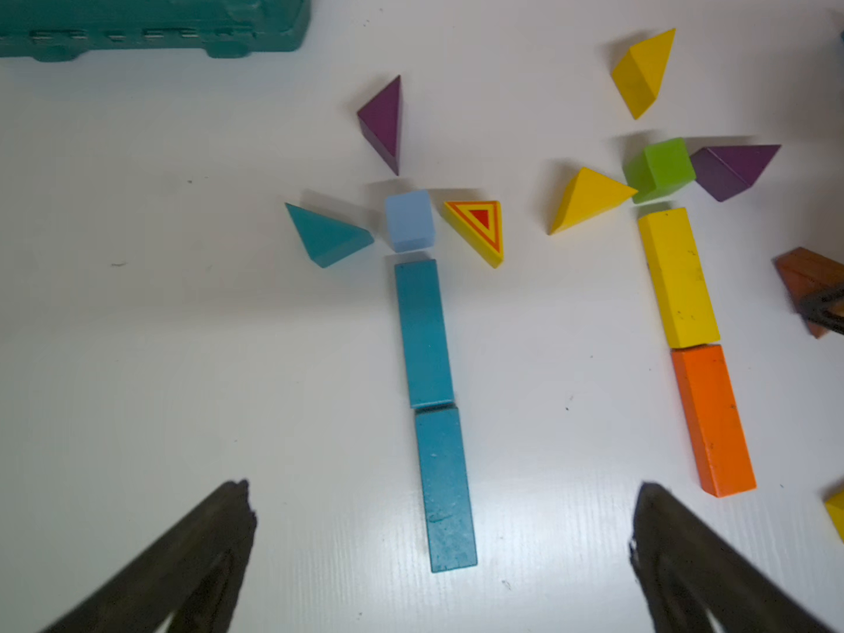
Input: Looking at the yellow bar, how wide is it? Report lengths in cm.
Output: 3.4cm
Input: What's the actual width across the teal bars? Report lengths in cm.
Output: 2.9cm
Input: Camera-to-yellow bar range? Report lengths in cm.
Output: 27.3cm
Input: the depth at the yellow wedges? Report lengths in cm.
Output: 26.4cm
Input: How far away does the green cube sit from the point where this was shot? Report lengths in cm.
Output: 26.7cm
